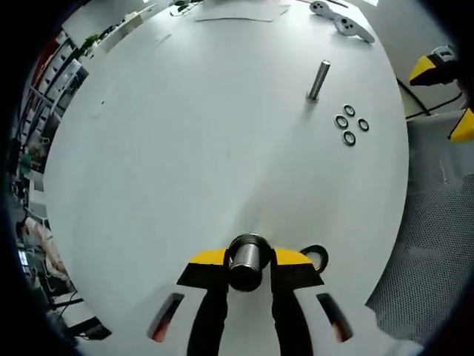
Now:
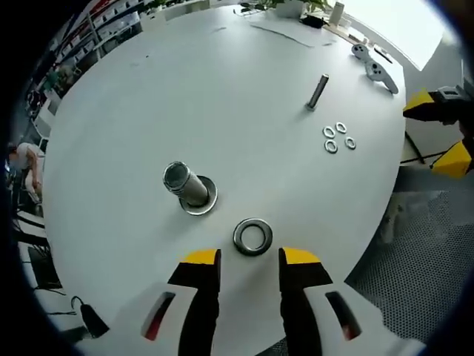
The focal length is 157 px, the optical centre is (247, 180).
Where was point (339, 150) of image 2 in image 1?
[357, 139]
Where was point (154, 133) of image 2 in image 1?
[157, 199]
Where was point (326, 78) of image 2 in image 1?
[328, 65]
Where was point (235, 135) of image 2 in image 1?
[251, 168]
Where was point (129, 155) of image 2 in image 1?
[145, 233]
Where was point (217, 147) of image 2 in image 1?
[239, 192]
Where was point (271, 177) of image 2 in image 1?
[308, 201]
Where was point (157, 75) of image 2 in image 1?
[122, 122]
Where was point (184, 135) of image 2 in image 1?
[193, 190]
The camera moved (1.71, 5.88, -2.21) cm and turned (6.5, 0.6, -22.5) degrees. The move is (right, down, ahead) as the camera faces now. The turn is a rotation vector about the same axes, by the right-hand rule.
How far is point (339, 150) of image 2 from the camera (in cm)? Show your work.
Same point in image 1: (357, 139)
Lens distortion: too large to triangulate
Depth by eye ~ 17.6 cm
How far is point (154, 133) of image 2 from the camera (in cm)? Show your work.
Same point in image 1: (157, 199)
Lens distortion: too large to triangulate
Depth by eye ~ 17.2 cm
